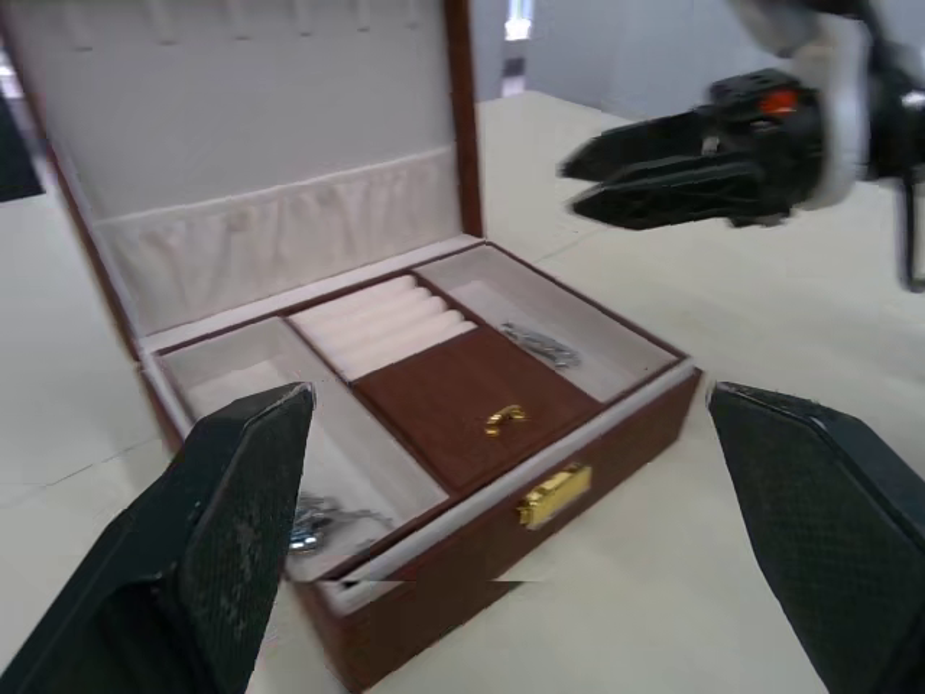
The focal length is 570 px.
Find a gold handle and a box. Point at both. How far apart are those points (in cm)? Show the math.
Gold handle: pixel (512, 412), depth ≈ 24.1 cm
Box: pixel (265, 159), depth ≈ 29.9 cm
Difference in the image plane ≈ 17.7 cm
Depth difference = 29.9 − 24.1 = 5.8 cm
Total distance = √(difference in the image plane² + depth difference²) = √(17.7² + 5.8²) = 18.6 cm
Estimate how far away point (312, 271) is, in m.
0.332
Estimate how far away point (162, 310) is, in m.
0.286
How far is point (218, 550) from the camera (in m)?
0.064
